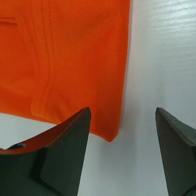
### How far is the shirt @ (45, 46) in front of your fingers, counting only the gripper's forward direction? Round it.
7 centimeters or so.

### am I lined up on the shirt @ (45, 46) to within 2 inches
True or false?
false

